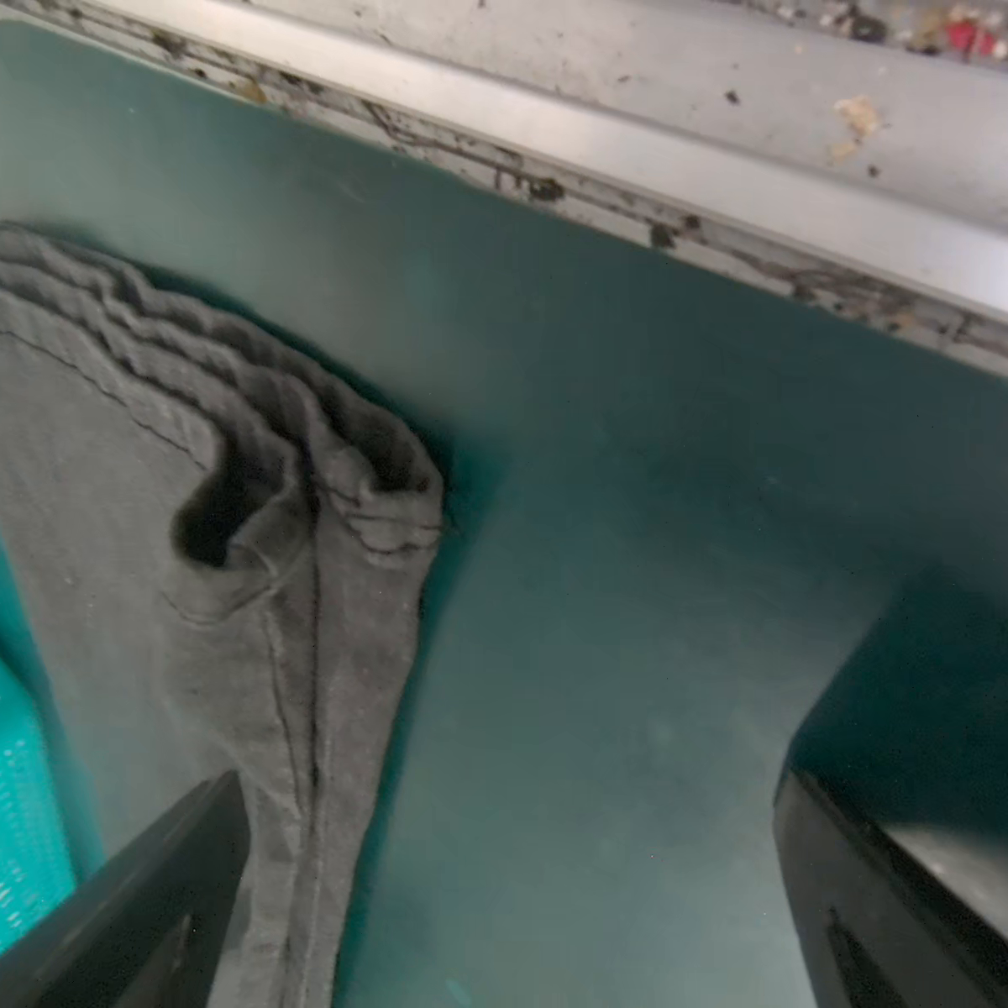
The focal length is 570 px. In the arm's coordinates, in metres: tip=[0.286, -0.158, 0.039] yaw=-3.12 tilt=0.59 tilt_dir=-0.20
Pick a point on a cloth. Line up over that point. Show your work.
Cloth: at (96, 365)
Spot straight below the gripper: (571, 713)
Error right in the image ≈ -0.144 m
Error up in the image ≈ 0.058 m
Image right, in the arm's axes = (cos(yaw), sin(yaw)) = (cos(-3.12), sin(-3.12)) = (-1.000, -0.022)
Image up, in the arm's axes = (-sin(yaw), cos(yaw)) = (0.022, -1.000)
Move = error right * image right + error up * image up = -0.144 * (-1.000, -0.022) + 0.058 * (0.022, -1.000) = (0.145, -0.055) m
Goal = tip + move = (0.286, -0.158) + (0.145, -0.055) = (0.431, -0.213) m
Distance to move = sqrt(0.145^2 + (-0.055)^2) = 0.155 m
Lined up to begin with (within 0.02 m)? 0.155 >= 0.02, so no
